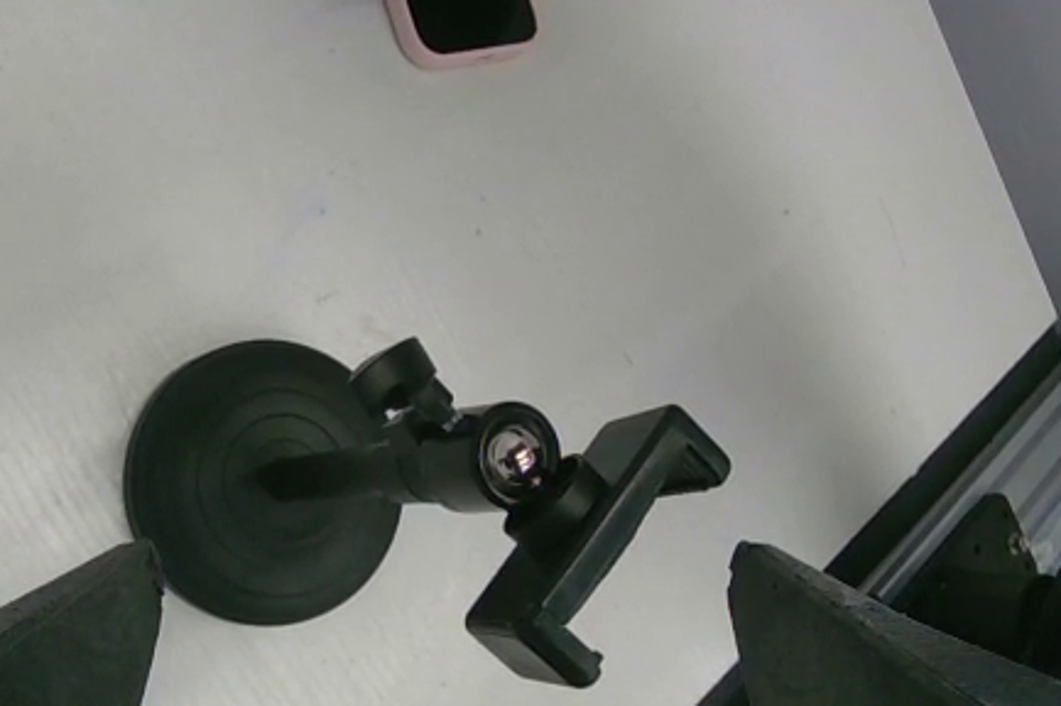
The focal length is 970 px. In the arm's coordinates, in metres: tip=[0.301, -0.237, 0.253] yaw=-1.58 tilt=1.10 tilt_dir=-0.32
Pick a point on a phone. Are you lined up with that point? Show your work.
Phone: pixel (461, 11)
Spot straight below the gripper: (114, 571)
Gap right in the image ≈ 0.138 m
Gap up in the image ≈ 0.253 m
Image right, in the arm's axes = (cos(yaw), sin(yaw)) = (cos(-1.58), sin(-1.58)) = (-0.009, -1.000)
Image up, in the arm's axes = (-sin(yaw), cos(yaw)) = (1.000, -0.009)
Move = gap right × image right + gap up × image up = 0.138 × (-0.009, -1.000) + 0.253 × (1.000, -0.009) = (0.252, -0.140) m
New position = tip + move = (0.301, -0.237) + (0.252, -0.140) = (0.553, -0.377) m
Length of the move = √(0.252² + (-0.140)²) = 0.288 m
Lined up (within 0.02 m)? 0.288 ≥ 0.02, so no
